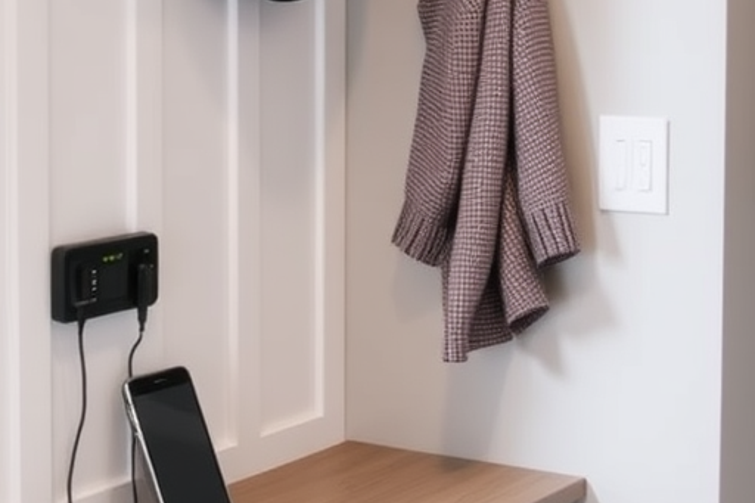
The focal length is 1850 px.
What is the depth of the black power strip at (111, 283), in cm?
257.0
